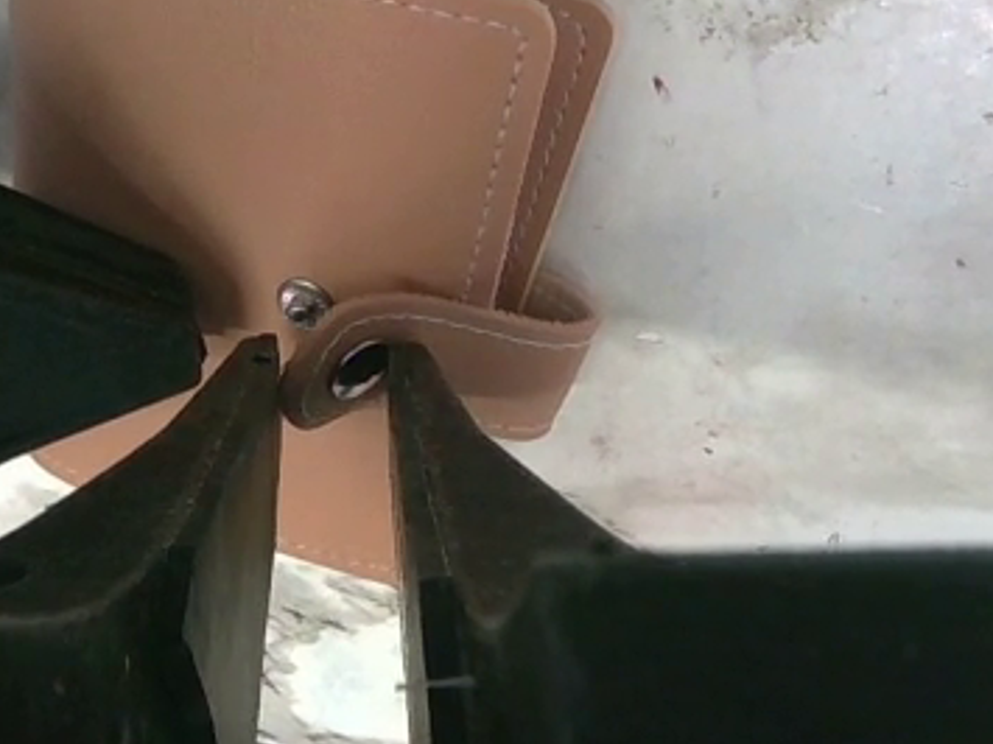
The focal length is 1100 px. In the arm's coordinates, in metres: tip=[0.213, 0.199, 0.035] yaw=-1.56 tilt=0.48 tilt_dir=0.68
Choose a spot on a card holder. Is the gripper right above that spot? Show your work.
Card holder: pixel (272, 121)
Spot straight below the gripper: (337, 369)
Gap right in the image ≈ -0.009 m
Gap up in the image ≈ 0.034 m
Image right, in the arm's axes = (cos(yaw), sin(yaw)) = (cos(-1.56), sin(-1.56)) = (0.011, -1.000)
Image up, in the arm's axes = (-sin(yaw), cos(yaw)) = (1.000, 0.011)
Move = gap right · image right + gap up · image up = -0.009 · (0.011, -1.000) + 0.034 · (1.000, 0.011) = (0.034, 0.009) m
Goal = tip + move = (0.213, 0.199) + (0.034, 0.009) = (0.247, 0.208) m
Distance to move = √(0.034² + 0.009²) = 0.035 m
Lined up (within 0.02 m)? 0.035 ≥ 0.02, so no
